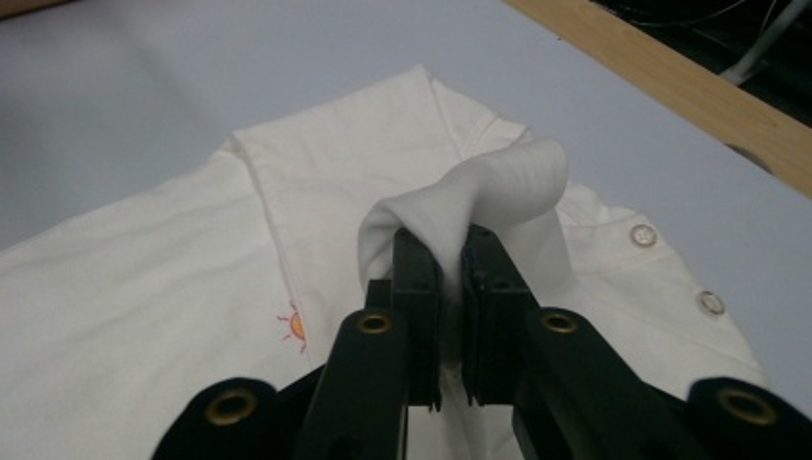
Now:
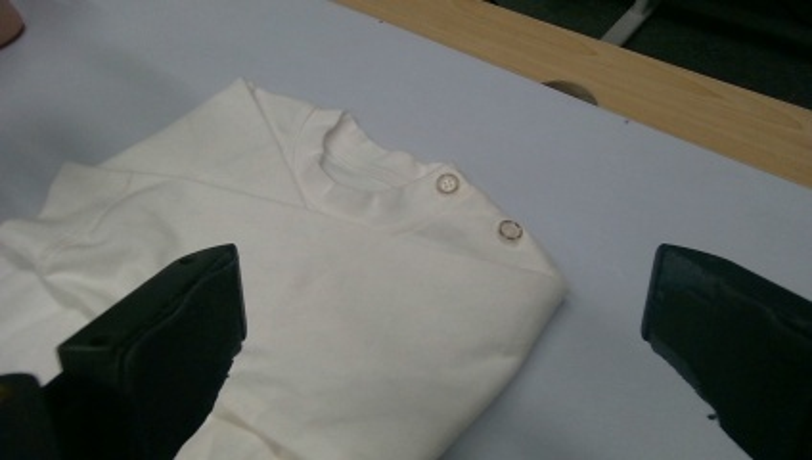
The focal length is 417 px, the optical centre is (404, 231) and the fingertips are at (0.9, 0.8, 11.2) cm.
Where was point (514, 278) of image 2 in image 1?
[719, 365]
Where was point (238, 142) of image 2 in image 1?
[413, 132]
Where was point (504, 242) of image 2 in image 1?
[704, 314]
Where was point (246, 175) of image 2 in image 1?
[420, 169]
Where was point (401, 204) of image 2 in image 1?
[589, 245]
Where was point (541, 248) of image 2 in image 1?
[742, 331]
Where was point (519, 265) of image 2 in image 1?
[722, 349]
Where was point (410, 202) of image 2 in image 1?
[600, 245]
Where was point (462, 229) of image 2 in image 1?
[655, 287]
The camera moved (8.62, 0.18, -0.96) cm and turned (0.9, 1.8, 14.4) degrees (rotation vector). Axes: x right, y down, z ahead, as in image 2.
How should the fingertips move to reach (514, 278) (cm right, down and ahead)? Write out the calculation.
Same point in image 1: (719, 365)
Lens distortion: small
With the camera's turn undone = (719, 365) rotated by (-0.9, -1.8, -14.4) degrees = (724, 289)
Disparity in x = 724 - 514 = 210 px
Pixels from centre = 724 - 404 = 320 px
Depth = (focal length * move right - pixels from centre * move ahead) / disparity = (417 * 8.62 - 320 * (-0.96)) / 210 = (3594.54 - (-307.2)) / 210 = 3901.74 / 210 = 18.6 cm
Right of the camera = (x - centre x) * depth / focal length = (514 - 404) * 18.6 / 417 = 4.9 cm
Down from the camera = (y - centre y) * depth / focal length = (278 - 231) * 18.6 / 417 = 2.1 cm
Offset = (right, down, depth) - fingertips = (4.9, 2.1, 18.6) - (0.9, 0.8, 11.2) = (4.0, 1.3, 7.4) cm
Would the fingertips close on that exact spot? no
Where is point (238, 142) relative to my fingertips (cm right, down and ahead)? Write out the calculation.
Same point in image 1: (413, 132)
Lens distortion: small
With the camera's turn undone = (413, 132) rotated by (-0.9, -1.8, -14.4) degrees = (376, 141)
Disparity in x = 376 - 238 = 138 px
Pixels from centre = 376 - 404 = -28 px
Depth = (focal length * move right - pixels from centre * move ahead) / disparity = (417 * 8.62 - (-28) * (-0.96)) / 138 = (3594.54 - 26.88) / 138 = 3567.66 / 138 = 25.9 cm
Right of the camera = (x - centre x) * depth / focal length = (238 - 404) * 25.9 / 417 = -10.3 cm
Down from the camera = (y - centre y) * depth / focal length = (142 - 231) * 25.9 / 417 = -5.5 cm
Offset = (right, down, depth) - fingertips = (-10.3, -5.5, 25.9) - (0.9, 0.8, 11.2) = (-11.2, -6.3, 14.7) cm
Would the fingertips close on that exact spot? no
